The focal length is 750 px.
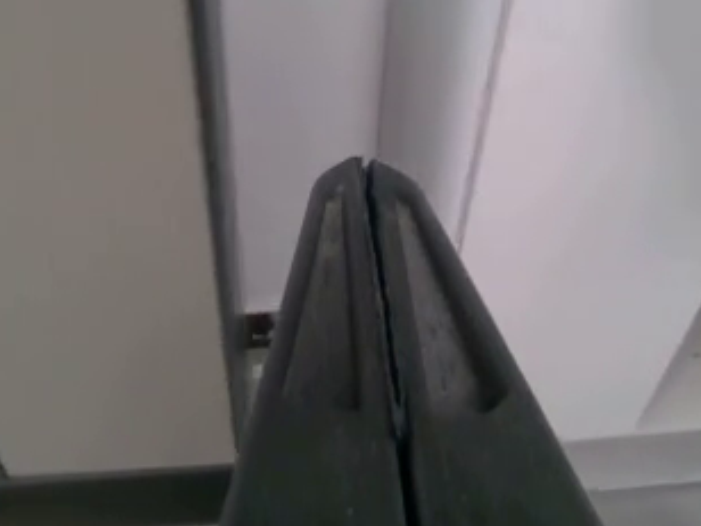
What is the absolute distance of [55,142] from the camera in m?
0.437

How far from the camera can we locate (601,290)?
61.6 cm

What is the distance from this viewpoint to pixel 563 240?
566 mm

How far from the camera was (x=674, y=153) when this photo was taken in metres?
0.520

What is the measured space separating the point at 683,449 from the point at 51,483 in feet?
2.312

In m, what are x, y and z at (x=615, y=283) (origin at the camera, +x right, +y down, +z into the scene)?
(0.212, 0.016, 0.614)

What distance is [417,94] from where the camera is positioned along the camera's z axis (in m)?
0.592

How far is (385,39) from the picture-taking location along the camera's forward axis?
69.6 centimetres

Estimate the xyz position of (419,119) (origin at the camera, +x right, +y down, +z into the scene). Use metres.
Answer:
(0.054, -0.114, 0.589)

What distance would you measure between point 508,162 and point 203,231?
0.212 metres

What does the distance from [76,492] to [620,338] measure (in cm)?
55.8

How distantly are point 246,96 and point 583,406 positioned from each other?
0.447 m

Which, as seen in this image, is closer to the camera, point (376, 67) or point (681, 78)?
point (681, 78)

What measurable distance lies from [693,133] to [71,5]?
0.403 metres

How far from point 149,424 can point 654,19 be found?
51.1cm

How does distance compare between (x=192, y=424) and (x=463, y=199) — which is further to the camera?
(x=192, y=424)

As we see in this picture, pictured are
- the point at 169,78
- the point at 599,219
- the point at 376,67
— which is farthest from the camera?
the point at 376,67

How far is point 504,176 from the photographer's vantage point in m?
0.511

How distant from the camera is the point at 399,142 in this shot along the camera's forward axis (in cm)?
66.8

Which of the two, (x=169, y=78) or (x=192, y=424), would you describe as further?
(x=192, y=424)

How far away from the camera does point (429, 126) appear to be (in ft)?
1.862

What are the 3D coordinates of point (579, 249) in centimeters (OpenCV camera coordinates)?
(17.3, -1.1, 57.7)

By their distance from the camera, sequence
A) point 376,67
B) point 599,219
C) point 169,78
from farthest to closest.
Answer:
point 376,67 > point 599,219 > point 169,78
